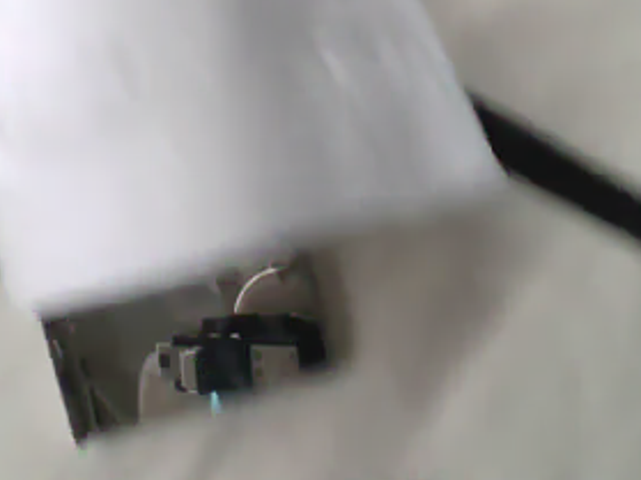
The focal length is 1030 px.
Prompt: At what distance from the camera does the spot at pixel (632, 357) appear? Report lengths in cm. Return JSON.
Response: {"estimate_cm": 40.9}

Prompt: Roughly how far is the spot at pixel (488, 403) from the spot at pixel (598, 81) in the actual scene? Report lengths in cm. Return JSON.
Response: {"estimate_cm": 13.1}

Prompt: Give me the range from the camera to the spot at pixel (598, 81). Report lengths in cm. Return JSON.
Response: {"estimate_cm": 40.8}

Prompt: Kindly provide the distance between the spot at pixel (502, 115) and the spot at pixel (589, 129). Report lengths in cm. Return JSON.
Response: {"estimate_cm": 3.4}

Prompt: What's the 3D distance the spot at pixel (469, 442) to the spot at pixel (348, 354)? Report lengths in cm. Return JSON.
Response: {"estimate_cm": 5.7}

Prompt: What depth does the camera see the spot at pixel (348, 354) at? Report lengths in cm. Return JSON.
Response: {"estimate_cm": 40.1}

